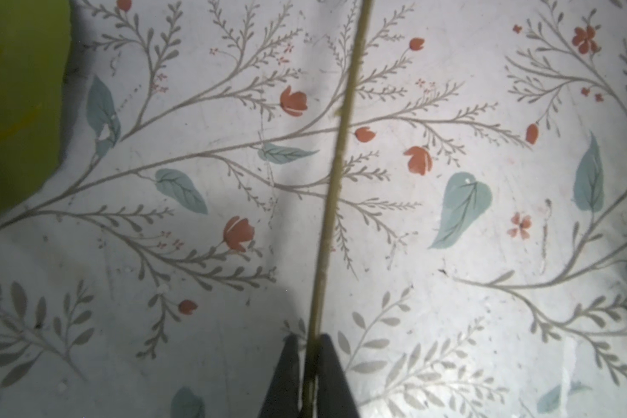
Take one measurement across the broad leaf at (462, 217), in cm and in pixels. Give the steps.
True size ≈ 2.7 cm
Edges: (456, 241), (473, 176)
Apparent size = √((473 − 456)² + (241 − 176)²) = 67 px
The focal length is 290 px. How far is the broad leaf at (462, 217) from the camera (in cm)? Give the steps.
Distance from the camera = focal length × true size ÷ apparent size = 290 × 2.7 ÷ 67 = 11.7 cm
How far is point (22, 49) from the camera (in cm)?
9.8
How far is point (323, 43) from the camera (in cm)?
11.9
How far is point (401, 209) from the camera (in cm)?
11.5
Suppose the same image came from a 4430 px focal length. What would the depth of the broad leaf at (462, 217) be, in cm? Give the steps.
Distance from the camera = focal length × true size ÷ apparent size = 4430 × 2.7 ÷ 67 = 178.5 cm
